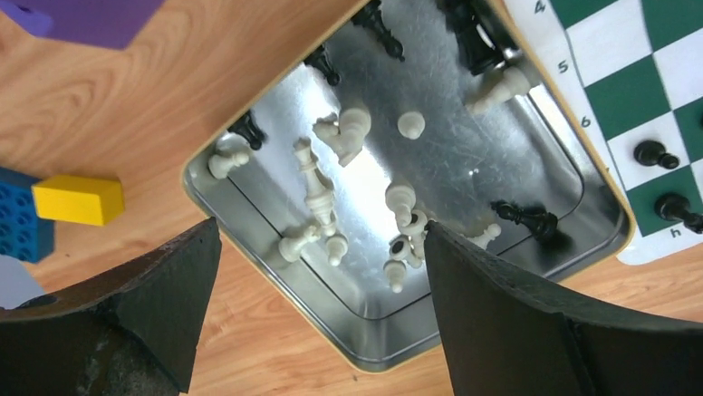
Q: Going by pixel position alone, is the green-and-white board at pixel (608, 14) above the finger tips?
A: Yes.
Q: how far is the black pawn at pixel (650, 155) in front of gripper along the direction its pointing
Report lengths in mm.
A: Estimated 76 mm.
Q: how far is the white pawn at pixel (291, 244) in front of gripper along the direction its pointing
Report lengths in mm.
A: Estimated 55 mm.
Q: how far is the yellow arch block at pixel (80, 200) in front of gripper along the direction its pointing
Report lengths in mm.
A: Estimated 77 mm.
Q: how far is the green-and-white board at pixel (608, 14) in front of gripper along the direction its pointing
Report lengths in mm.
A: Estimated 123 mm.
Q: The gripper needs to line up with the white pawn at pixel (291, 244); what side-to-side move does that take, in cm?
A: 2.2 cm to the left or so.
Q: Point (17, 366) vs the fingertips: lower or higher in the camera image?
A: In the camera image, point (17, 366) appears lower than the fingertips.
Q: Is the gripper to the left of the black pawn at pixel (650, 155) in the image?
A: yes
